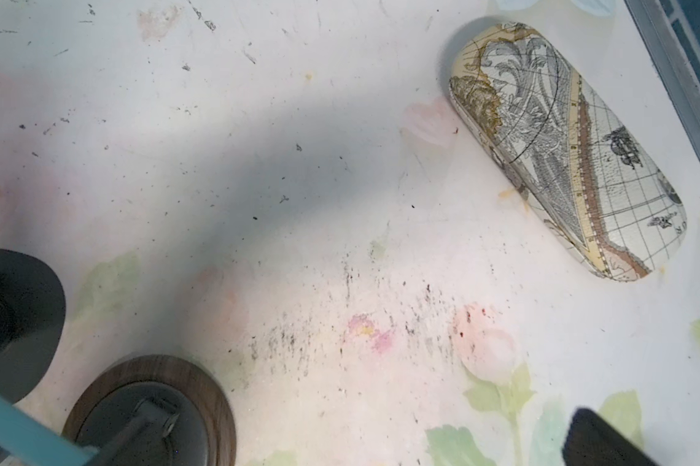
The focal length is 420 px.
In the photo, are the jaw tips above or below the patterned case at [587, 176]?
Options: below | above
below
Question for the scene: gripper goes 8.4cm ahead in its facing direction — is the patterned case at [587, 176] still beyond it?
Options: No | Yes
Yes
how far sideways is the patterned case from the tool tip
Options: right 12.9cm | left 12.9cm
right 12.9cm
